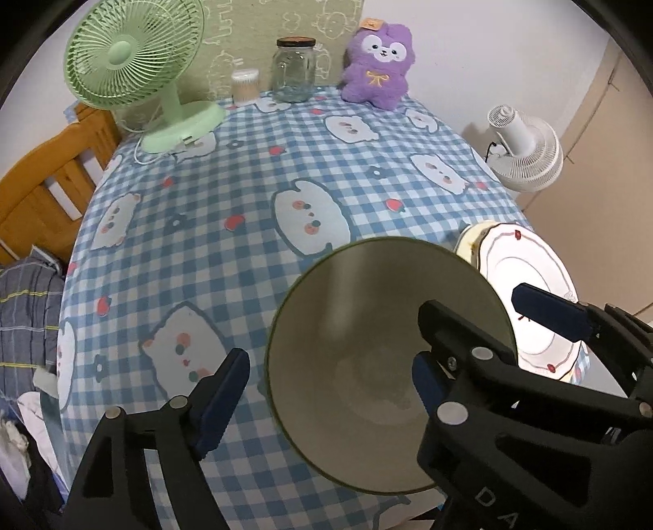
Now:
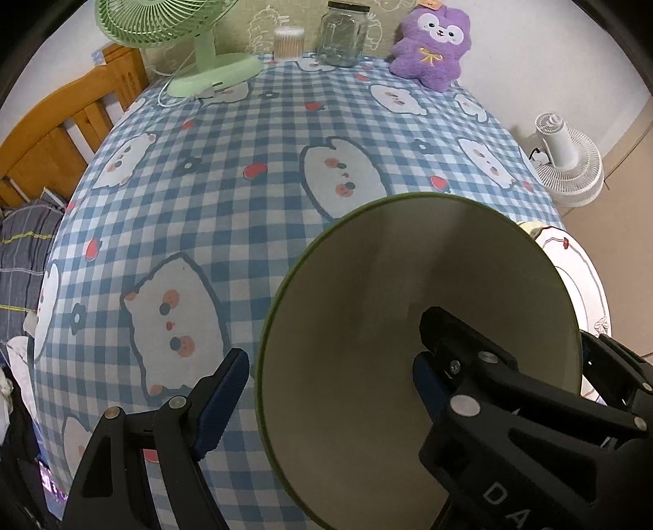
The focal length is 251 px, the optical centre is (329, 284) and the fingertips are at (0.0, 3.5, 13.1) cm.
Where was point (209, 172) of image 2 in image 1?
[195, 227]
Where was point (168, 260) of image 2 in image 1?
[175, 309]
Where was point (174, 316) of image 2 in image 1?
[188, 354]
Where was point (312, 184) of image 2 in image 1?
[284, 227]
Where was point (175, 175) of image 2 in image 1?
[166, 232]
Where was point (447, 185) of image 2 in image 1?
[401, 205]
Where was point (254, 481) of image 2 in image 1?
[274, 479]
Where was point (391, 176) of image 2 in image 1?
[351, 207]
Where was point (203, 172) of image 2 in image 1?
[190, 228]
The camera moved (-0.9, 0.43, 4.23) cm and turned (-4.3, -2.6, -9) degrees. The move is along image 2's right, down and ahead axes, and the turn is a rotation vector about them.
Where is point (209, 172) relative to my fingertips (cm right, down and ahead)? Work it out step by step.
In image 1: (195, 227)
Lens distortion: too large to triangulate
Estimated depth ≈ 20.3 cm
Right of the camera ≈ -11.5 cm
Down from the camera ≈ -10.8 cm
Offset = (right, down, depth) - fingertips = (-11.5, -10.8, 20.3) - (0.0, 3.5, 13.1) = (-11.5, -14.3, 7.2) cm
Would the fingertips close on that exact spot? no
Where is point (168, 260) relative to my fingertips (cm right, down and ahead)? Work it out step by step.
In image 1: (175, 309)
Lens distortion: large, but it has little effect on this depth
With the camera's turn undone = (175, 309) rotated by (4.3, 2.6, 9) degrees = (190, 267)
Disparity in x = 190 - 168 = 22 px
Pixels from centre = 190 - 329 = -139 px
Depth = (focal length × move right - pixels from centre × move ahead) / disparity = (251 × (-0.9) - (-139) × 4.23) / 22 = (-225.9 - (-587.97)) / 22 = 362.07 / 22 = 16.5 cm
Right of the camera ≈ -12.5 cm
Down from the camera ≈ -1.9 cm
Offset = (right, down, depth) - fingertips = (-12.5, -1.9, 16.5) - (0.0, 3.5, 13.1) = (-12.5, -5.4, 3.4) cm
Would the fingertips close on that exact spot? no
